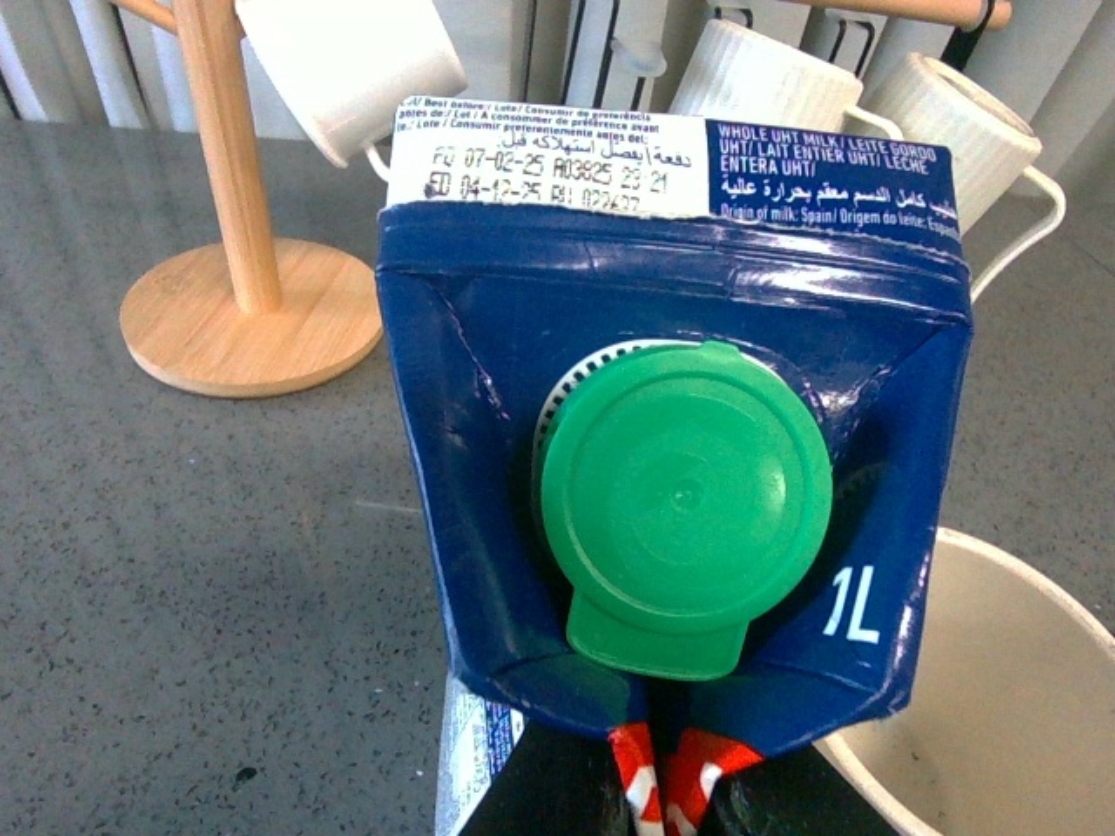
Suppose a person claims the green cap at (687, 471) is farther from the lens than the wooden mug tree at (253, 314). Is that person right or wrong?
Wrong
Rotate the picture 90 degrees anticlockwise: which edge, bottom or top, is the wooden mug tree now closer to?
Bottom
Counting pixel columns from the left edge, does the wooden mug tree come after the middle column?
No
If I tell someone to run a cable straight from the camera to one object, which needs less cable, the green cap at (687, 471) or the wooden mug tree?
The green cap
